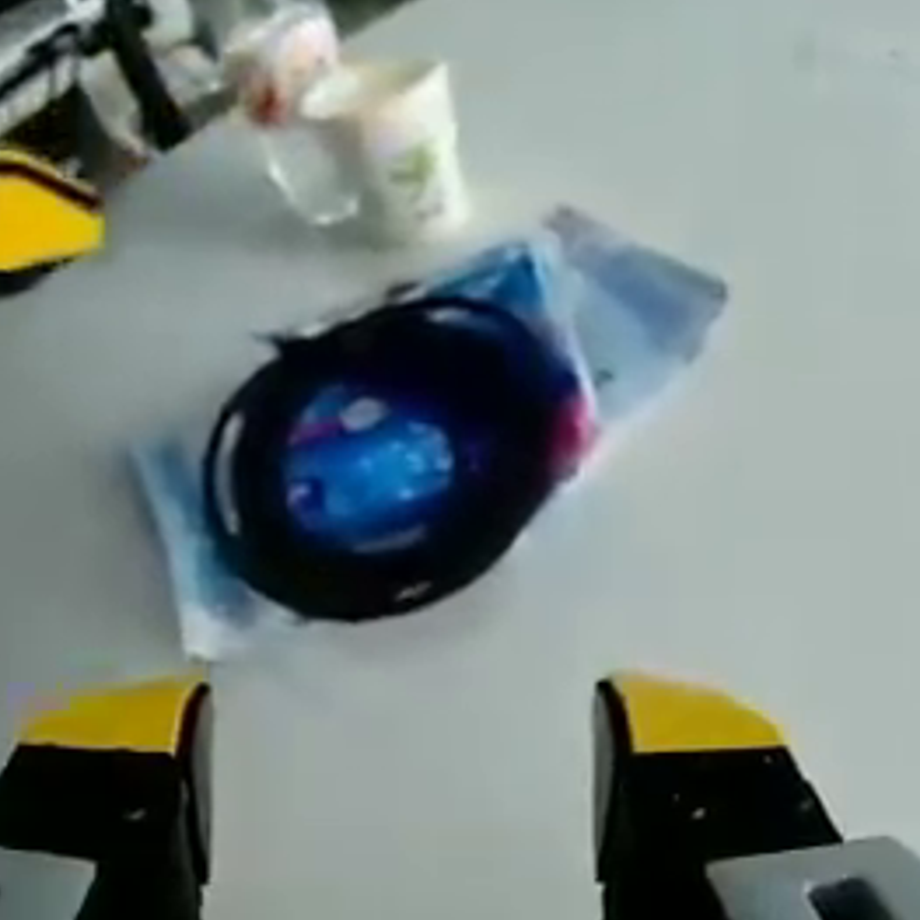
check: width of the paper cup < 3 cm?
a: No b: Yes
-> a
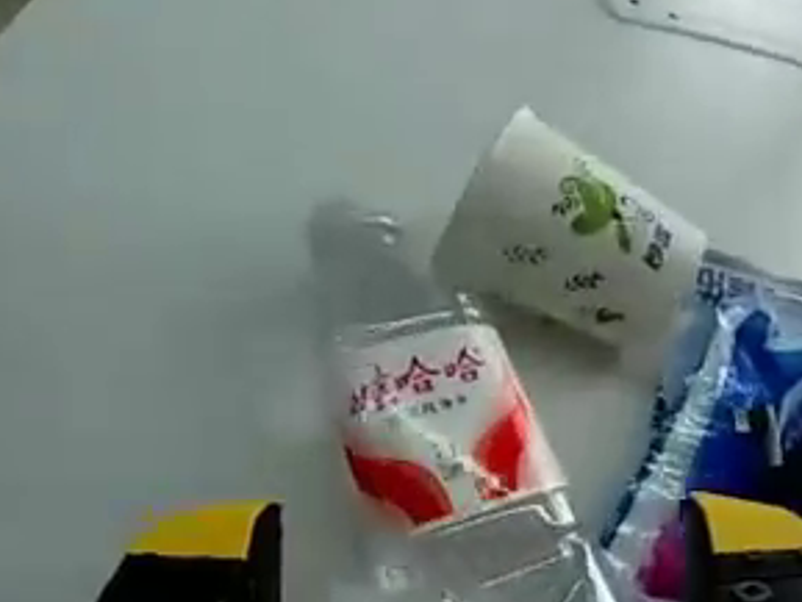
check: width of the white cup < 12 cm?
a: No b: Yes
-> b
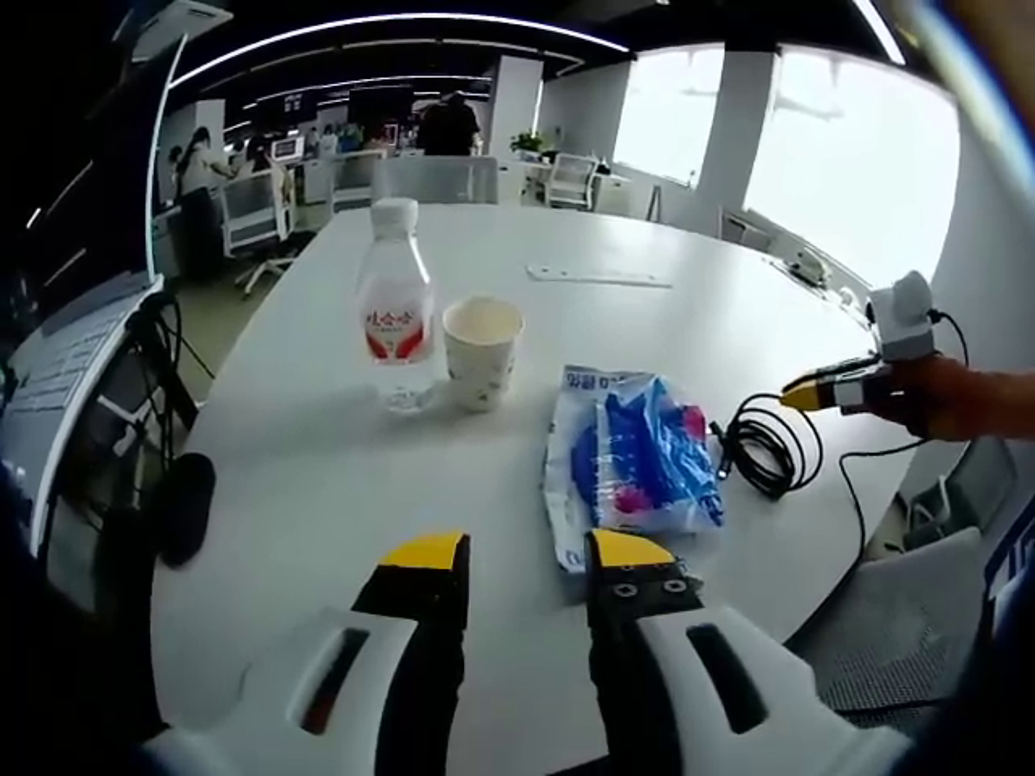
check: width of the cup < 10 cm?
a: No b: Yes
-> b
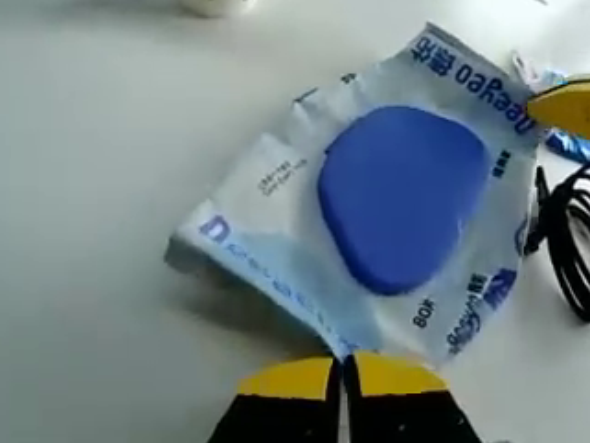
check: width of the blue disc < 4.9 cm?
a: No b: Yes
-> a
